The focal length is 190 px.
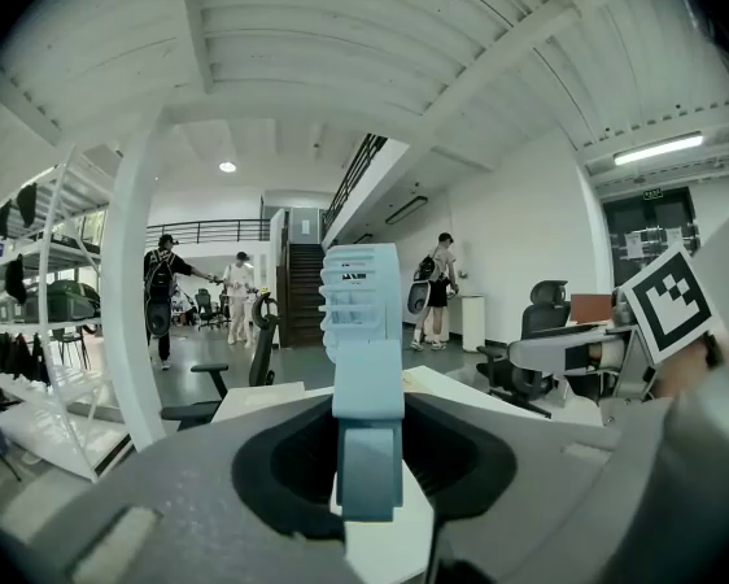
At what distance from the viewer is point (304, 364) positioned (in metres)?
2.217

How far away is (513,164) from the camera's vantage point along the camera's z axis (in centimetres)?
182.8

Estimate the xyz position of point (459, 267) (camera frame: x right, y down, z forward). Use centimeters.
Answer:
(148.4, -38.0, 285.6)

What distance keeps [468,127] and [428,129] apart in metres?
0.556

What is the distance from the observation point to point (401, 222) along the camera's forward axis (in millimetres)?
4220

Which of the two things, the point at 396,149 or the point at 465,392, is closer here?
the point at 465,392

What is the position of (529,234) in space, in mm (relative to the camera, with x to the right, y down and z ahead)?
(1909, -681, 1815)

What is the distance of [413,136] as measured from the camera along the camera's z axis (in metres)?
1.605

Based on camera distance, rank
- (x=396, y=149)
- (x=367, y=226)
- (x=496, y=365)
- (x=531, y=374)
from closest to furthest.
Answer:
(x=531, y=374) → (x=496, y=365) → (x=396, y=149) → (x=367, y=226)

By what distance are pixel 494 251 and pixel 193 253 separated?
638.6 cm

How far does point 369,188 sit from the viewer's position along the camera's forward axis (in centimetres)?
281.5

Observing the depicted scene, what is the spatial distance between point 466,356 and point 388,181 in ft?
8.210

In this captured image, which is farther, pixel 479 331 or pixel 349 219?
pixel 349 219

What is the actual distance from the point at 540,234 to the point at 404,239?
2.748 metres

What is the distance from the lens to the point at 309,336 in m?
3.243

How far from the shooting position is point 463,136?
5.744 ft

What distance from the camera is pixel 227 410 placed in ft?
1.229

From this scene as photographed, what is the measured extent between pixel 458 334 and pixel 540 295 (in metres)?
2.118

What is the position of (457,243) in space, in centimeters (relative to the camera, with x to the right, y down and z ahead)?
(145.8, -77.4, 286.7)

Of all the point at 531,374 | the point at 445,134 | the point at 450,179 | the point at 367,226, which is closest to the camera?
the point at 531,374

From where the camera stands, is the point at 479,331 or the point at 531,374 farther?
the point at 479,331

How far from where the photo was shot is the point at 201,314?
420.4 centimetres

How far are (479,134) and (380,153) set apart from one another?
50.53 inches
